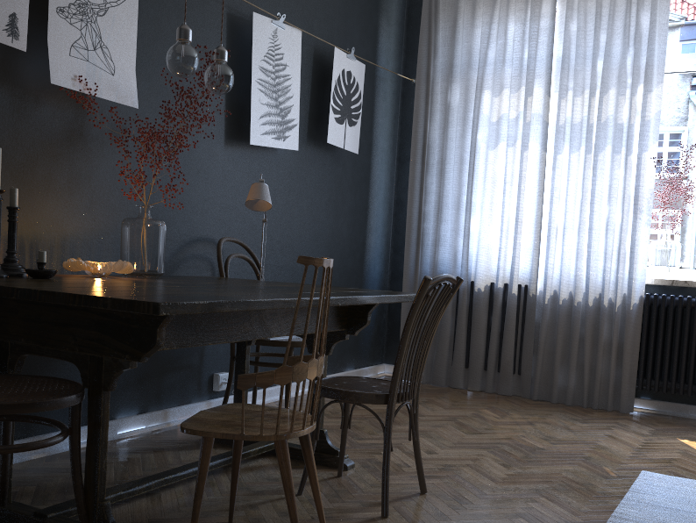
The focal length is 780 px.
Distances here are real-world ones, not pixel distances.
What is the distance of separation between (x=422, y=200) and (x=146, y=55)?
2.51 metres

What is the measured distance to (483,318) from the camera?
5248mm

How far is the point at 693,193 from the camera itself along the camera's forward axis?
5.03 m

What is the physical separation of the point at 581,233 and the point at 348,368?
1.76 meters

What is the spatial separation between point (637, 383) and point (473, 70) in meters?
2.31

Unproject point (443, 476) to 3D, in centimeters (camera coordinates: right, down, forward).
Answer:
(39, 86, 310)

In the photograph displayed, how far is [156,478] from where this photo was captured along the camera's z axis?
8.54 ft

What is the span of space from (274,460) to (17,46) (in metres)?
1.84

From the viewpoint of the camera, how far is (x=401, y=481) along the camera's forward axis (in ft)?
9.79

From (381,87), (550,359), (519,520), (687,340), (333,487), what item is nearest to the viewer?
(519,520)

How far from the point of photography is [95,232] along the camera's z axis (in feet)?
10.6

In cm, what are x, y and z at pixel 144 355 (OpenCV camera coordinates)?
(-54, 25, 202)

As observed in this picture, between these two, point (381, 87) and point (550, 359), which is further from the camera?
point (381, 87)

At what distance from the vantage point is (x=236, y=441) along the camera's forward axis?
2346 mm

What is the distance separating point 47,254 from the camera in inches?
119

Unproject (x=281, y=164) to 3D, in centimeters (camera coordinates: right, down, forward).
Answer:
(-38, -55, 444)

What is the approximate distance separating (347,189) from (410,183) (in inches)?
22.6

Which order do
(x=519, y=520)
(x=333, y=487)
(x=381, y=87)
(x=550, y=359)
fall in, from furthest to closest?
(x=381, y=87) > (x=550, y=359) > (x=333, y=487) > (x=519, y=520)

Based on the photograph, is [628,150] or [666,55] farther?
[666,55]

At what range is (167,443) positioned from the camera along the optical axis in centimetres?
332

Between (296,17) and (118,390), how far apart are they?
2.36 metres

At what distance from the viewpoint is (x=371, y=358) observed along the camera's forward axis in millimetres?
5606

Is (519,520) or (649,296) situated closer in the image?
(519,520)
